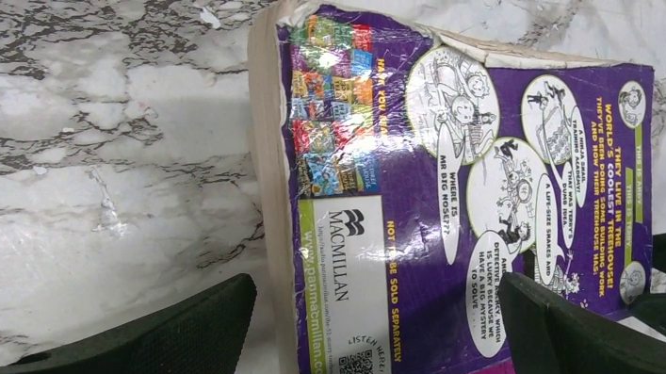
(1) Relative to the gripper, how far over to the left or right is the purple book at 462,146? I need it in metres. Count right as positive.
Solution: 0.032
(2) Give the depth of the purple book at 462,146 relative to the camera. I need it in metres.
Solution: 0.150
